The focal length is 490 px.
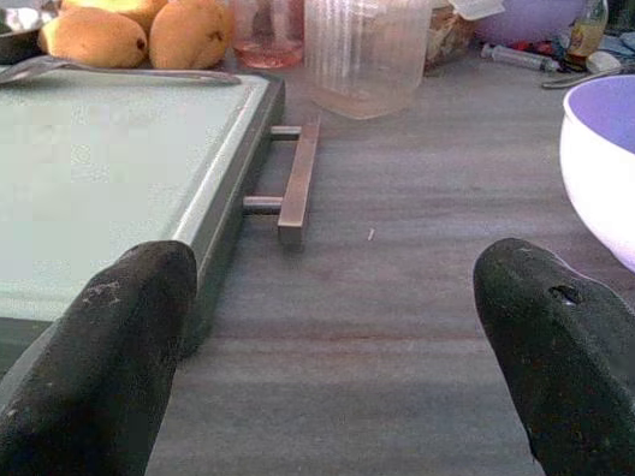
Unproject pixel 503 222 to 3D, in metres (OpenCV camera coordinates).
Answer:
(0.090, -0.007, 0.240)

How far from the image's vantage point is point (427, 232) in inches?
9.14

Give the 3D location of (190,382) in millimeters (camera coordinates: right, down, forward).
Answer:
(-42, 48, 160)

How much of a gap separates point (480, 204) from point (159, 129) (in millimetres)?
185

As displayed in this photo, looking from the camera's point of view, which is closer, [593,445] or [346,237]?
[593,445]

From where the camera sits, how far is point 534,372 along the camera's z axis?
0.077 metres

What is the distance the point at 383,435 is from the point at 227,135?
19.0cm

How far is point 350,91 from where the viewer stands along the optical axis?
345mm

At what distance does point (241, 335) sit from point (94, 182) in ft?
0.372

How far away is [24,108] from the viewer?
309mm

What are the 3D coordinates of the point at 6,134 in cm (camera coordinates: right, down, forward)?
(-17.9, -6.0, 27.5)

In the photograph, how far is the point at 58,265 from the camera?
17.7 centimetres

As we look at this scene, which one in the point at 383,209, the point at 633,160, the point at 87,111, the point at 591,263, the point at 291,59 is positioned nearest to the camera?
the point at 633,160

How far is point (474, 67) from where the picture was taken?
1.504 feet

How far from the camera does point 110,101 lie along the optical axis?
32.2 centimetres

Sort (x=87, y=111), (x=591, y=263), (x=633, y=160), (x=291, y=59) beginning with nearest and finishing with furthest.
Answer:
(x=633, y=160)
(x=591, y=263)
(x=87, y=111)
(x=291, y=59)

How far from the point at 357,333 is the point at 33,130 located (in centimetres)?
23.0

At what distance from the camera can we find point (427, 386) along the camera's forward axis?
0.160 meters

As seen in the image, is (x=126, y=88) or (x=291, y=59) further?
(x=291, y=59)

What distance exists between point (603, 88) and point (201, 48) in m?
0.308

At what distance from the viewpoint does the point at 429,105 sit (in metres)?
0.377

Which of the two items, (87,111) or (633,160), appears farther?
(87,111)
